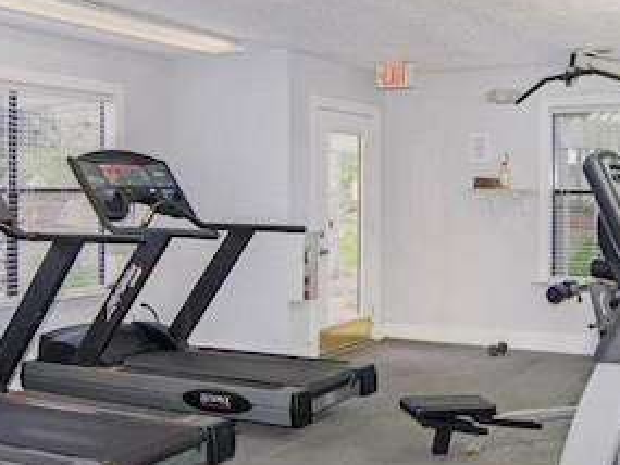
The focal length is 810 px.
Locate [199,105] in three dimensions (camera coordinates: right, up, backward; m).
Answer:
(-0.87, 1.03, -6.71)

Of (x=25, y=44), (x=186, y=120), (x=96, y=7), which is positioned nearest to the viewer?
(x=96, y=7)

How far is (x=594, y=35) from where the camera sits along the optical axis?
5394 mm

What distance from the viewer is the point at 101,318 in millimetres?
5277

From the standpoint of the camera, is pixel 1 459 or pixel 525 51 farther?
pixel 525 51

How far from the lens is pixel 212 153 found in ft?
21.9

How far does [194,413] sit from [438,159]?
3372 millimetres

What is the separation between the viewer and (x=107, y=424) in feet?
13.4

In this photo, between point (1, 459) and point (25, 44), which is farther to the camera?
point (25, 44)

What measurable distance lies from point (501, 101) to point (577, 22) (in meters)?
1.51

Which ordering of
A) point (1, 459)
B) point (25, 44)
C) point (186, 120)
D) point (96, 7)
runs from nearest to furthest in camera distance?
point (1, 459) → point (96, 7) → point (25, 44) → point (186, 120)

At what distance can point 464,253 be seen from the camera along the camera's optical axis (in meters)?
7.05

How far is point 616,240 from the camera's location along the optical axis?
2.16 metres

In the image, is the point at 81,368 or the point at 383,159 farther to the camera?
the point at 383,159

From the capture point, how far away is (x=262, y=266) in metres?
6.43

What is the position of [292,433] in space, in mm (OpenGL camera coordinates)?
(-80, -1134, -4700)

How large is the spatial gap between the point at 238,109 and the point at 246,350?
1884 mm

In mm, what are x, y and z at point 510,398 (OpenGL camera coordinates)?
(1321, -1097, -5227)

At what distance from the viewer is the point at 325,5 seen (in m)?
4.72

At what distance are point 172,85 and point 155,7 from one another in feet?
6.30

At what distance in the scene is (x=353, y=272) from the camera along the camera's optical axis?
7144mm

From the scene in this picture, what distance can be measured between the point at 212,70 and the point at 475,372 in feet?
10.4

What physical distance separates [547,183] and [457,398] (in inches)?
115
